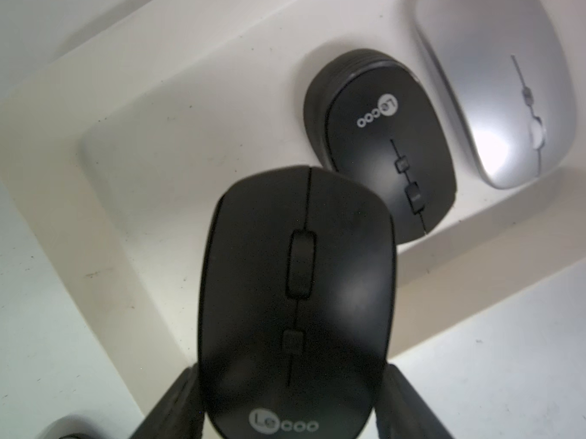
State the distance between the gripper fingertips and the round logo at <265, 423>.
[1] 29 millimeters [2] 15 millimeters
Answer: 2
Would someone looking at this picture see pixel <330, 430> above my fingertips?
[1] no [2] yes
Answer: 1
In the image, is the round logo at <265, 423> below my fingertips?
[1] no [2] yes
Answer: 2
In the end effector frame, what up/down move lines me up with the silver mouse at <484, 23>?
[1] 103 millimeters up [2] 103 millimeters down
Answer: 1
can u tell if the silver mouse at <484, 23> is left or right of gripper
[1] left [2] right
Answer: 2
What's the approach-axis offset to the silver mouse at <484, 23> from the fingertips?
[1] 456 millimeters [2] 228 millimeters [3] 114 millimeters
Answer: 3
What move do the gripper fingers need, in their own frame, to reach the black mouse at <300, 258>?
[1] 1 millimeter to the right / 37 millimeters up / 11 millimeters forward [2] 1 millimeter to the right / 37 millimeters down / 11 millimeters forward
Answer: 1
